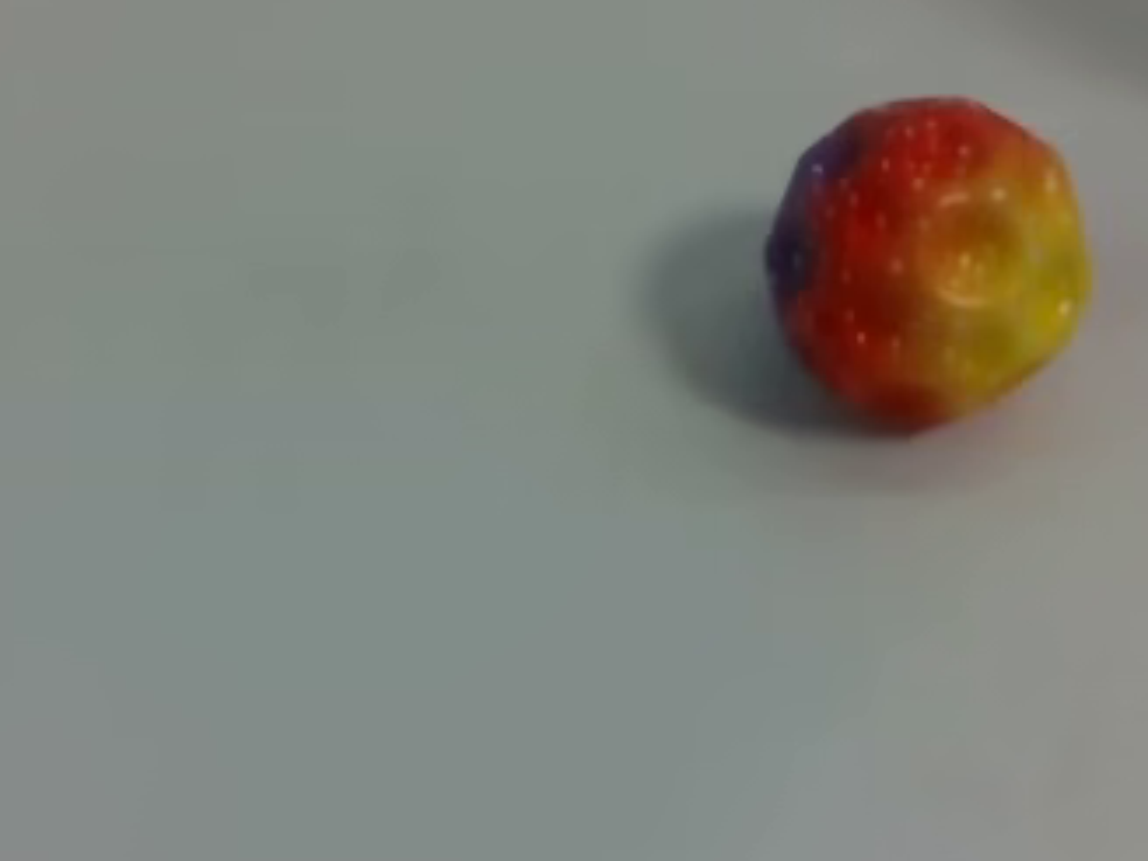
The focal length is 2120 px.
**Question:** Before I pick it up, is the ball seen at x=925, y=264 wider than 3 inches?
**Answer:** no

